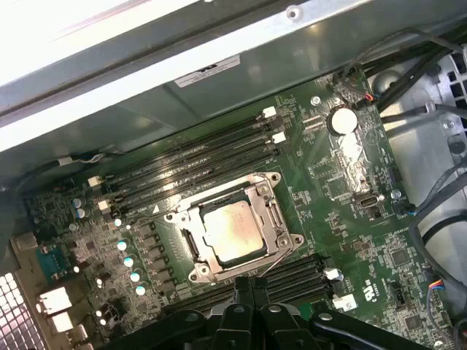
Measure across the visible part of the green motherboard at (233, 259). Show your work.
True size ≈ 27.8 cm
Endpoints: (89, 304), (399, 208)
Apparent size = √((399 − 89)² + (304 − 208)²) = 325 px
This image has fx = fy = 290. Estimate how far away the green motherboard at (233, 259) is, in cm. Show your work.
Distance = focal length × true size / apparent size = 290 × 27.8 / 325 = 24.8 cm
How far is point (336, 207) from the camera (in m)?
0.24
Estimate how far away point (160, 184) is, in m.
0.24
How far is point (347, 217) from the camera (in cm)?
23.9
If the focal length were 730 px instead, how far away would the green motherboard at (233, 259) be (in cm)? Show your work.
Distance = focal length × true size / apparent size = 730 × 27.8 / 325 = 62.4 cm
